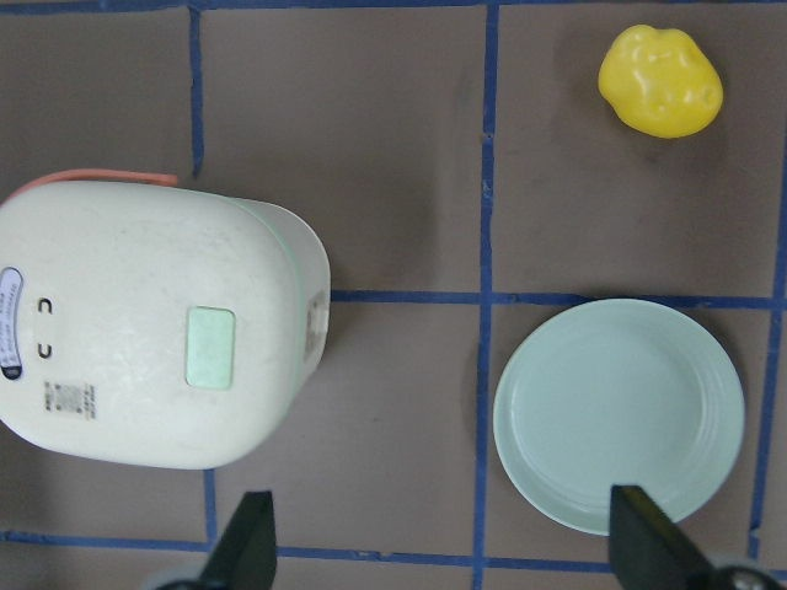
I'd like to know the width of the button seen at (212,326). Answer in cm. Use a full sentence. A grasp on the button seen at (212,326) requires a jaw opening of about 2.5 centimetres.
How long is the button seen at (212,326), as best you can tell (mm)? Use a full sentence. The actual length of the button seen at (212,326) is close to 45 millimetres.
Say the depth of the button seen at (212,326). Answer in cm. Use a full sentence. From the viewpoint of this photo, the button seen at (212,326) is 30.8 centimetres away.
